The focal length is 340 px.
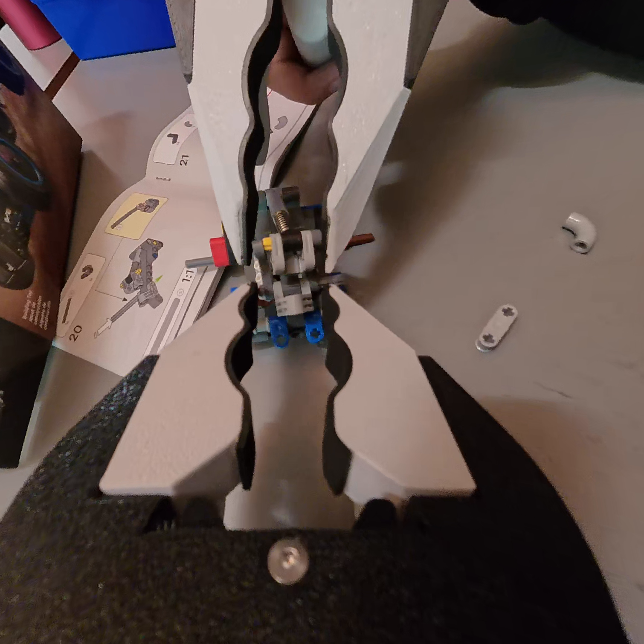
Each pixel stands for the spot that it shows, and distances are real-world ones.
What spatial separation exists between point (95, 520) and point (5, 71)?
292mm

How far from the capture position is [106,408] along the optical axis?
2.95 inches

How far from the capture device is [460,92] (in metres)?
0.24

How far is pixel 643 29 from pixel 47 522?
319 millimetres

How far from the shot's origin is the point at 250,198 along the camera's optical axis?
4.86 inches

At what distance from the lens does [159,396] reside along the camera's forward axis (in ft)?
0.26

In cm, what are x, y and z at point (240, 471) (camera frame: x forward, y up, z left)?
(7.2, -3.2, 1.7)

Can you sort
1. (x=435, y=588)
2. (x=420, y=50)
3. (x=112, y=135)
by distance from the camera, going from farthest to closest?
(x=112, y=135), (x=420, y=50), (x=435, y=588)

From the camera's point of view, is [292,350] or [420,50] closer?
[420,50]

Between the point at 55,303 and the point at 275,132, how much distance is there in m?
0.18

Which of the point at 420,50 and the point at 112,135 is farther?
the point at 112,135

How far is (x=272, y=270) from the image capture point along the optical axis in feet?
0.45

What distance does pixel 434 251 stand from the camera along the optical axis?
18.7cm

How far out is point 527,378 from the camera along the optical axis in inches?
6.08

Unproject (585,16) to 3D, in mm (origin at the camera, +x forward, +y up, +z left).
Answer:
(205, 169, -145)

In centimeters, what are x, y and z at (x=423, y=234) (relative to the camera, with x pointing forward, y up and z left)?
(19.3, 4.8, -5.5)

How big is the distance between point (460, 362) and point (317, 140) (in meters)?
0.17

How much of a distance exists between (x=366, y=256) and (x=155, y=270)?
0.406 feet

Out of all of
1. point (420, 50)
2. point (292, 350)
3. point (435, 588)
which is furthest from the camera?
point (292, 350)

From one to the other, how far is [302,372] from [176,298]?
0.08 metres

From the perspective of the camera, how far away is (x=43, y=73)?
341mm

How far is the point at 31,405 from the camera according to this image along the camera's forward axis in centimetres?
17.0
